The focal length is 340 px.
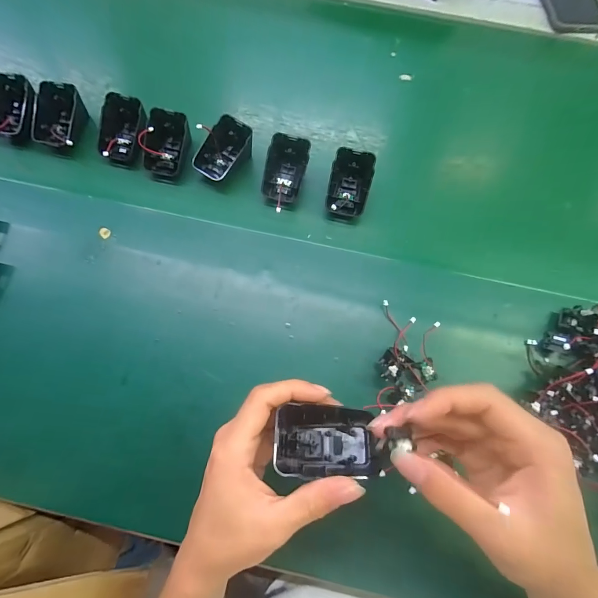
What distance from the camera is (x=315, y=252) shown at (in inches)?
13.79

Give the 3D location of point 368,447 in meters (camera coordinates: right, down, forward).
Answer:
(0.048, 0.102, 0.235)

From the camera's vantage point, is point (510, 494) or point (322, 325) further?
point (322, 325)

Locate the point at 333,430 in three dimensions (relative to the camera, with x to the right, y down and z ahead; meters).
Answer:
(0.025, 0.095, 0.246)

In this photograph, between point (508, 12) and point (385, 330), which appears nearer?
point (385, 330)

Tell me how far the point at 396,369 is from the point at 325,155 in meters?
0.265

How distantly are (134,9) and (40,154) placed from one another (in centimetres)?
32.7

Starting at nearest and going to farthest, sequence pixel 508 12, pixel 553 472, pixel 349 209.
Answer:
pixel 553 472, pixel 349 209, pixel 508 12

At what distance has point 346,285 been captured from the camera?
1.138 ft

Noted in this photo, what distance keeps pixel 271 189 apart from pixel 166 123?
138 mm

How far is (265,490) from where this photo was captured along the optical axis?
0.210 m

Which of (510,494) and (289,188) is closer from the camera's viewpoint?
(510,494)

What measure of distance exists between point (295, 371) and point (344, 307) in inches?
3.16

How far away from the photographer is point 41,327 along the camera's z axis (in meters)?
0.345

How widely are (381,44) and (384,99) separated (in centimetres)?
10.7

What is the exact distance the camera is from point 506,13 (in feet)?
1.607

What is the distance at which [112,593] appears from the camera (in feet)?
0.913

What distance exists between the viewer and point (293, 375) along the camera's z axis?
1.093 ft

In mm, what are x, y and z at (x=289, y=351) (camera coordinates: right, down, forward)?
(-9, 52, 337)

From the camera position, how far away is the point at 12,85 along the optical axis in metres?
0.392

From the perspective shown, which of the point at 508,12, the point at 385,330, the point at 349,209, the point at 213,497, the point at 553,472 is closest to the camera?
the point at 553,472

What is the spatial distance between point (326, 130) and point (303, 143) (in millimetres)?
79

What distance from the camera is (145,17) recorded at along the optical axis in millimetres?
543
